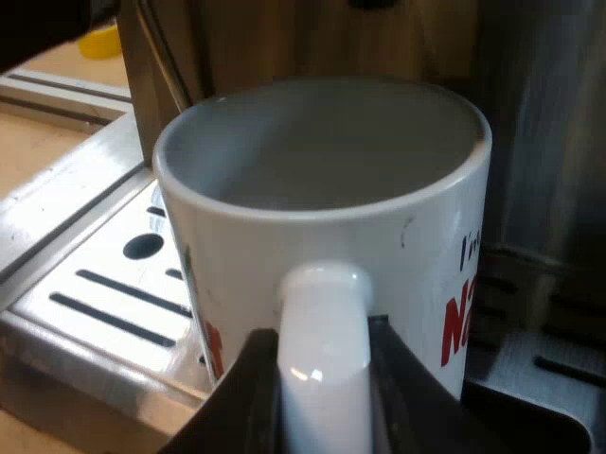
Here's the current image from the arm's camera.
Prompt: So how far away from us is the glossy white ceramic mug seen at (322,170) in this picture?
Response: 7.5 inches, roughly.

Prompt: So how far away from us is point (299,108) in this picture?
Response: 7.0 inches, roughly.

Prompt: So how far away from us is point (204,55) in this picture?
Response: 10.1 inches, roughly.

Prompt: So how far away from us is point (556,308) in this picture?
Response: 9.0 inches, roughly.

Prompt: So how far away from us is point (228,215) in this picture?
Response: 4.7 inches, roughly.

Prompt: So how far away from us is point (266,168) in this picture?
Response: 7.3 inches, roughly.

